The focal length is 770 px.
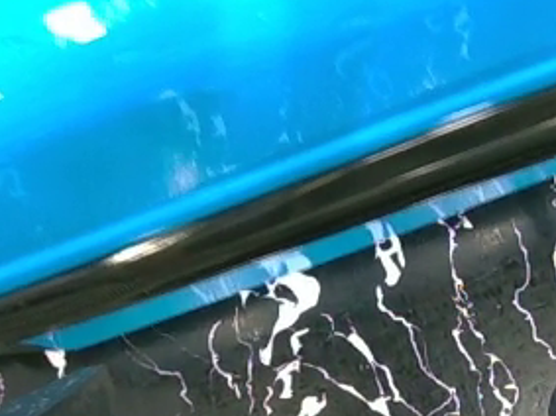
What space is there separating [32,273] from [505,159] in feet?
0.57

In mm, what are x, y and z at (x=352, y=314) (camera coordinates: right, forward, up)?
(38, 380, -54)

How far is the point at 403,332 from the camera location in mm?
373

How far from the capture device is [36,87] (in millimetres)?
207

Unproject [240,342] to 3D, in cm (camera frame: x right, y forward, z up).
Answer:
(-1.8, 38.6, -6.8)

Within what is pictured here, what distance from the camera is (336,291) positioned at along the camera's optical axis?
0.39m

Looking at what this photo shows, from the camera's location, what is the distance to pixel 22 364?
1.325 feet

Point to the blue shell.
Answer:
[207,10]

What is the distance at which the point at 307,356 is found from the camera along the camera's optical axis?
37.8cm

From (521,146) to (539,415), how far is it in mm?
148

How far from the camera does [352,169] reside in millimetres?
270

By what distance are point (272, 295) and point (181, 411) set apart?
2.90 inches

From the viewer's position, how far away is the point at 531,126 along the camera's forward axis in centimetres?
26.7

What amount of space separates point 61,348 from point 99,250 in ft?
0.45

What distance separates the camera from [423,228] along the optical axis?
1.270 feet
